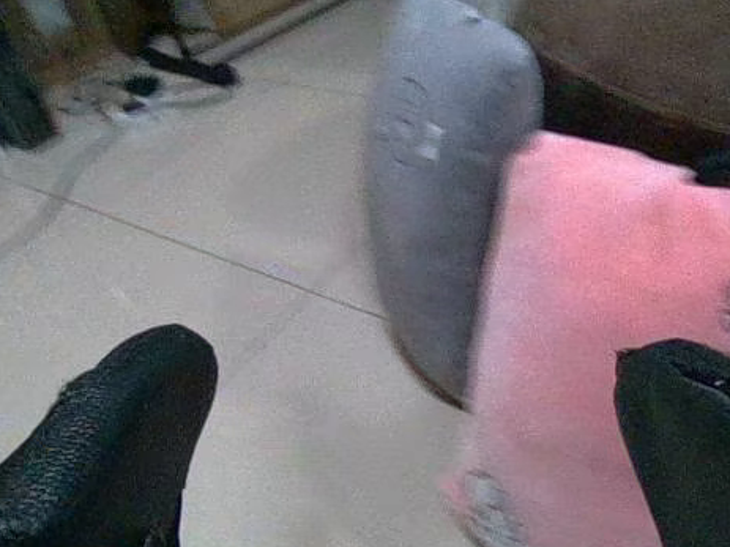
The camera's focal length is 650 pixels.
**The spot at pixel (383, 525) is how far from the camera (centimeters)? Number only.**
67.7

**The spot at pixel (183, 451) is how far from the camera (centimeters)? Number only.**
8.6

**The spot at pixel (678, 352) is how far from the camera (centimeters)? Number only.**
8.8

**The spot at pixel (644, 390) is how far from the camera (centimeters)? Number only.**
9.2

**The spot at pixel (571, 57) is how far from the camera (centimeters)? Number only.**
57.1

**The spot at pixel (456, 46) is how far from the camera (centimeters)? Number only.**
57.4

